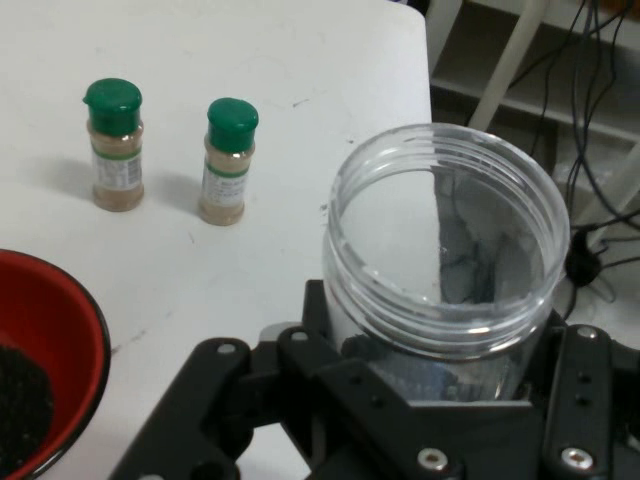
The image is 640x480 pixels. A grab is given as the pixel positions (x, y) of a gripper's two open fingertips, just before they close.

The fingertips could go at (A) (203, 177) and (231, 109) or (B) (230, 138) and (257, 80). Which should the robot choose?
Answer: A

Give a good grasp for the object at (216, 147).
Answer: [[188, 138], [268, 152]]

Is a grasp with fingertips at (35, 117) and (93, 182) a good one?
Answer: No

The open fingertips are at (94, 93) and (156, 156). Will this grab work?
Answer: Yes

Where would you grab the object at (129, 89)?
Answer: [[69, 127], [158, 129]]

